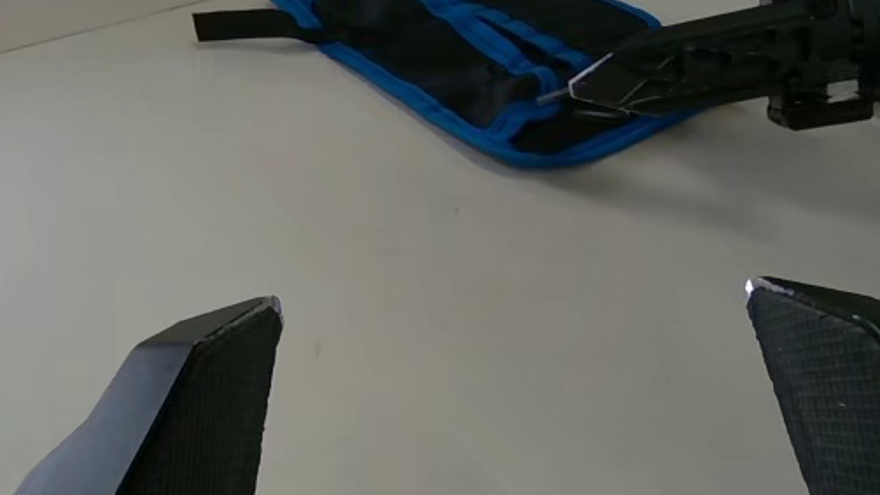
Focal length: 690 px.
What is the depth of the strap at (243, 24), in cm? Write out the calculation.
True size ≈ 4.9 cm
Edge pixels: (194, 24), (299, 26)
Size in pixels = √((299 − 194)² + (26 − 24)²) = 105 px
Distance = focal length × true size / size in pixels = 690 × 4.9 / 105 = 32.2 cm
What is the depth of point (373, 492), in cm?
15.8
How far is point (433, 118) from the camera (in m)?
0.288
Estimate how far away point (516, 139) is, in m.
0.270
